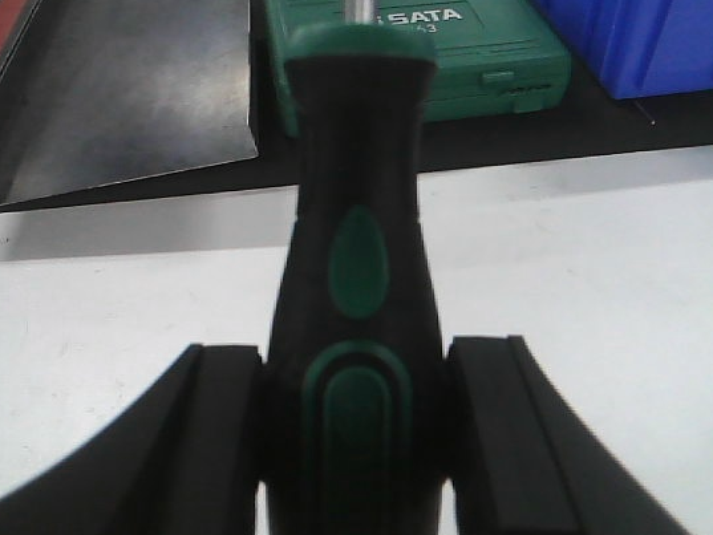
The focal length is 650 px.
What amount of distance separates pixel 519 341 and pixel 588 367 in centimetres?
51.6

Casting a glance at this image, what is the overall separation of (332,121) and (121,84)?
0.782m

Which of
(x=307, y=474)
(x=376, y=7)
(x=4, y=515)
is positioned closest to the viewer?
(x=4, y=515)

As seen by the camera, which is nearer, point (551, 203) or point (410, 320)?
point (410, 320)

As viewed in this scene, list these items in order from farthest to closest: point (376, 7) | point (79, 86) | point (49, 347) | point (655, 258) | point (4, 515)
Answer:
point (79, 86) → point (655, 258) → point (49, 347) → point (376, 7) → point (4, 515)

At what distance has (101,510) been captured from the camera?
71mm

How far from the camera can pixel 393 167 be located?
0.104 metres

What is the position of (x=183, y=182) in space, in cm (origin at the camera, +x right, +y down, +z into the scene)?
(-20.0, -9.9, 75.5)

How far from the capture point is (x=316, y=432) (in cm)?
9.8

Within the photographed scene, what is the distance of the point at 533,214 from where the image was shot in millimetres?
722

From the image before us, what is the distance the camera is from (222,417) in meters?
0.093

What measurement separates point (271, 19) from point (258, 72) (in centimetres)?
7.5

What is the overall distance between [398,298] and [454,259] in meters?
0.586

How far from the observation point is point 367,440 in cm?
9.9

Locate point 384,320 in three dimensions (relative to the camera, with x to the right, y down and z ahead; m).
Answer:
(0.004, 0.008, 0.099)

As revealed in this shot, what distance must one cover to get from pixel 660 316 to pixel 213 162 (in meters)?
0.456

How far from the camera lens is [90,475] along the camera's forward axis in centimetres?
7.8

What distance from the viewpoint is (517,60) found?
0.733m

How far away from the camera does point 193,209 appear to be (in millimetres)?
737

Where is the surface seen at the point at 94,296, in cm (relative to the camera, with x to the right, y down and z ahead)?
(-25.7, 2.8, 65.1)

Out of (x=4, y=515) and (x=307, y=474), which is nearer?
(x=4, y=515)

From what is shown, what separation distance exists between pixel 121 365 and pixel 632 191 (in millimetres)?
570

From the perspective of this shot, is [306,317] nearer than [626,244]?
Yes
